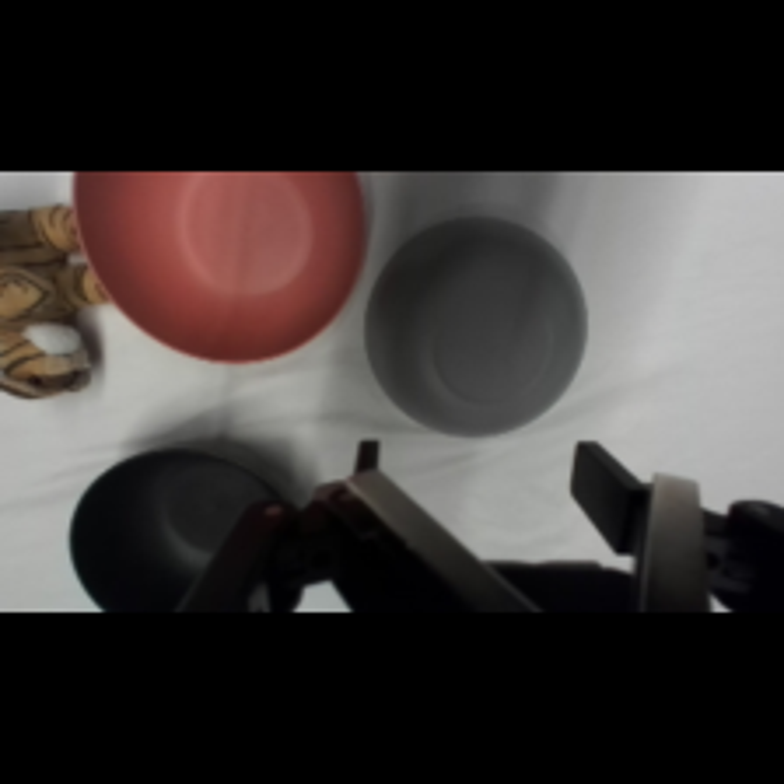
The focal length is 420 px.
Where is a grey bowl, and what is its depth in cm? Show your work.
Pixel: (477, 327)
Endpoints: (399, 405), (554, 250)
Span in the image = √((554 − 399)² + (405 − 250)²) = 219 px
Actual span ≈ 15.1 cm
Depth = focal length × actual span ÷ span in the image = 420 × 15.1 ÷ 219 = 29.0 cm
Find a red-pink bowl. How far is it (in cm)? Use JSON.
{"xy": [215, 264], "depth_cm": 31.3}
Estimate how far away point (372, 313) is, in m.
0.318
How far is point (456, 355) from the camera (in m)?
0.280
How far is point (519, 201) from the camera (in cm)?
31.9
